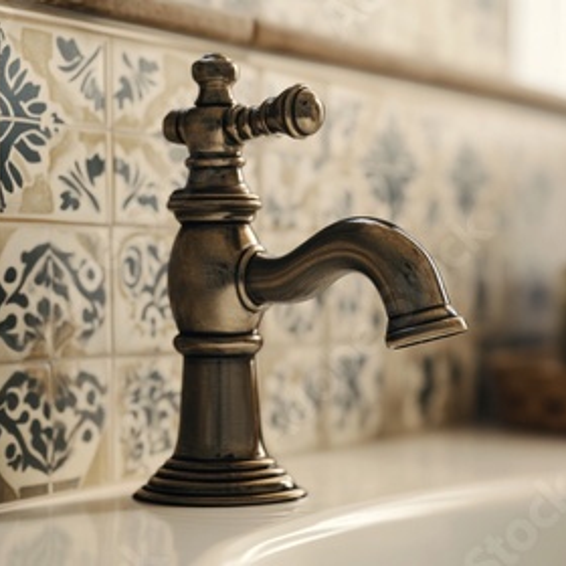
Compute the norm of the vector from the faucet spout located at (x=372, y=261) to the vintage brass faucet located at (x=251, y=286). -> Approximately 66 mm.
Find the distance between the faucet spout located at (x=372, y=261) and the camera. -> Approximately 915 mm.
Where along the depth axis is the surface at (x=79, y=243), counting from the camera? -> Approximately 988 mm.
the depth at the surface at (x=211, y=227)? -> Approximately 947 mm.
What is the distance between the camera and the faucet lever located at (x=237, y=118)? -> Approximately 933 mm.
